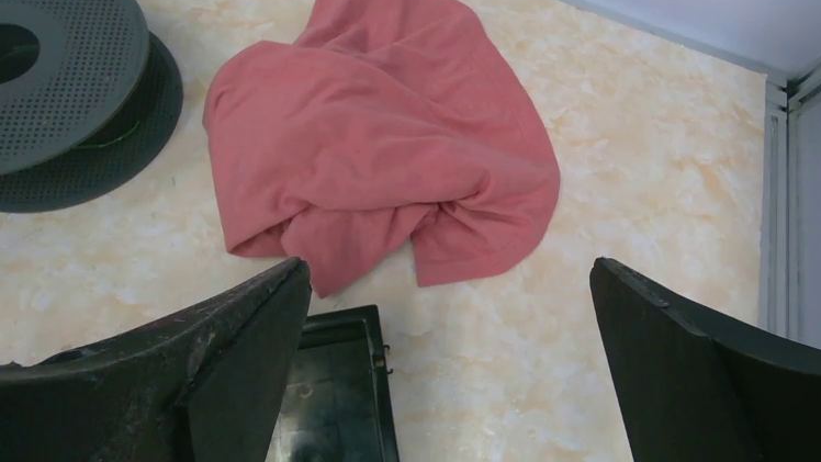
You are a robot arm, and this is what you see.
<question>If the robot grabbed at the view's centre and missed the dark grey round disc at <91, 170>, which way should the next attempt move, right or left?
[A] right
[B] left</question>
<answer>B</answer>
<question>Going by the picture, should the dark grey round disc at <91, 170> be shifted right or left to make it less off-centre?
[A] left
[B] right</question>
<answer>B</answer>
